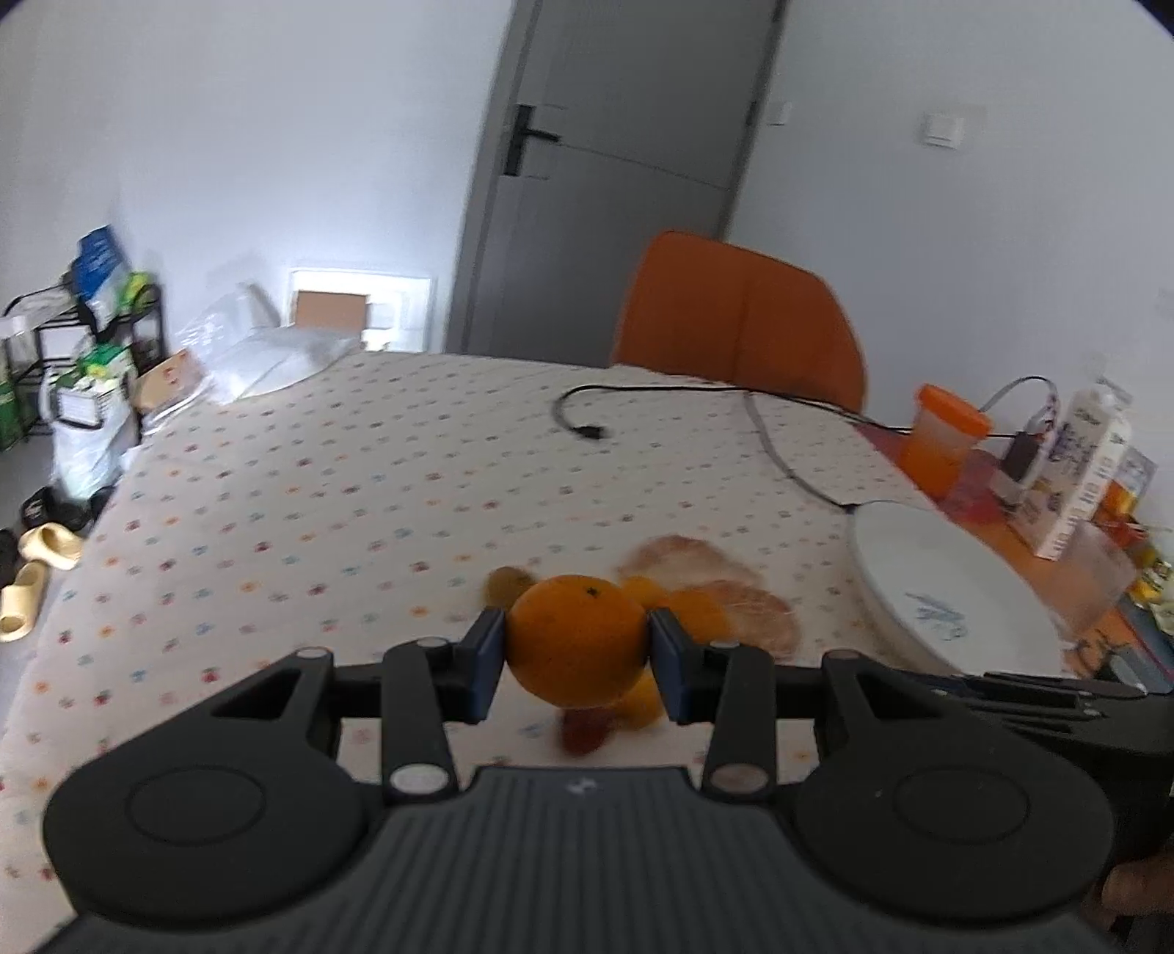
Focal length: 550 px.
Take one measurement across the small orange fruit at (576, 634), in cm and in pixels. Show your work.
Actual span ~ 3.3 cm
Endpoints: (576, 576), (576, 708)
Apparent span = 708 - 576 = 132 px
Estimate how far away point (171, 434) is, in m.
0.31
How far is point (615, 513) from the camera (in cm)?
35.8
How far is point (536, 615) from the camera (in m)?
0.13
